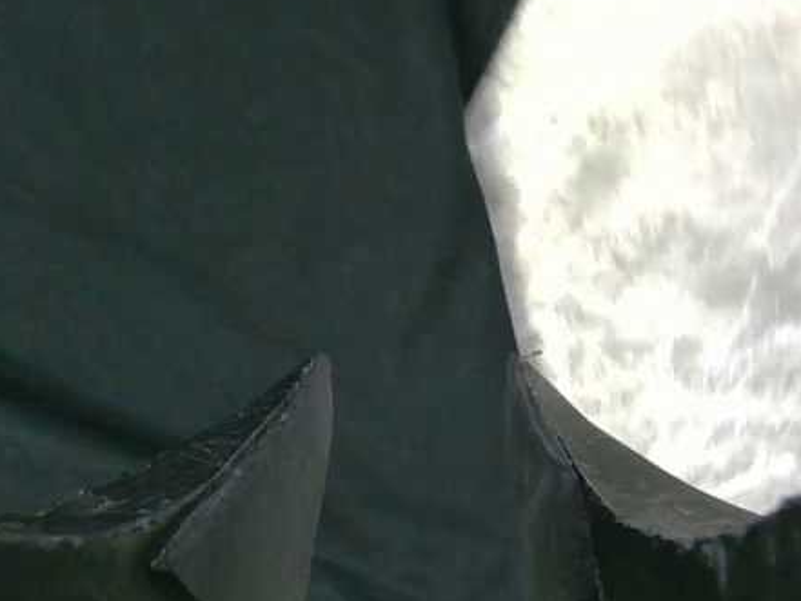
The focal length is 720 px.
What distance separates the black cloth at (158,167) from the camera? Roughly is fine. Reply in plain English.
It's roughly 23cm from the lens.
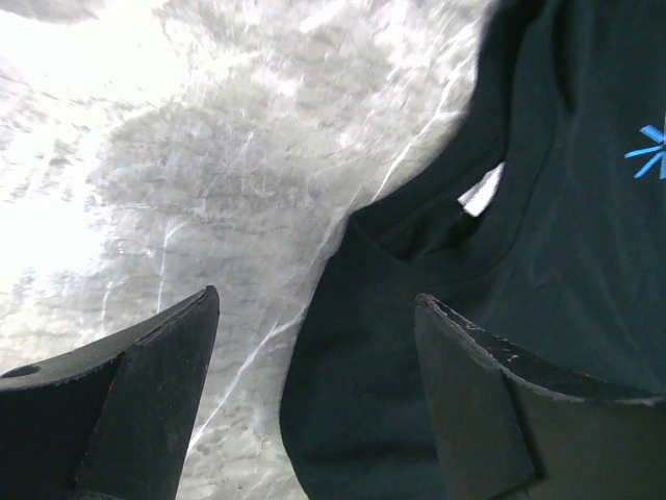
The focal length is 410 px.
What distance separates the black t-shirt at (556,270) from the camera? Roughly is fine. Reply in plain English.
It's roughly 27cm from the lens.
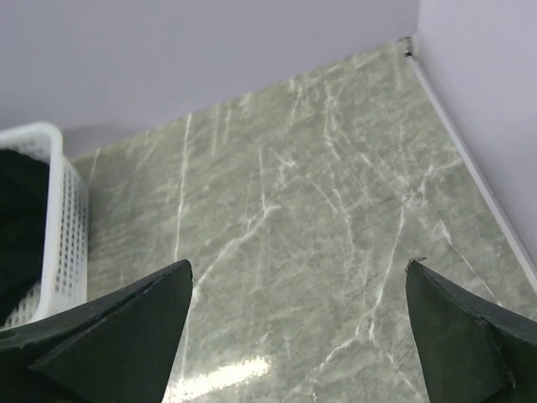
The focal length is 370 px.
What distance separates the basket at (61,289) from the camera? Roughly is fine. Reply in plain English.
It's roughly 40cm from the lens.
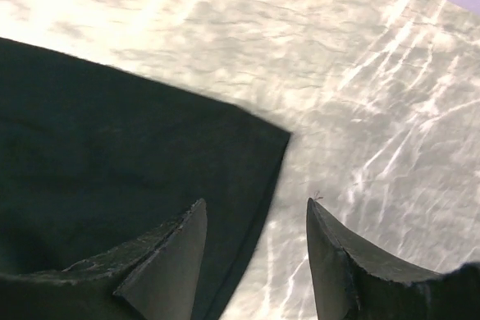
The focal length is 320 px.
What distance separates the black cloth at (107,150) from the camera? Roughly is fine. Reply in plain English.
It's roughly 19cm from the lens.
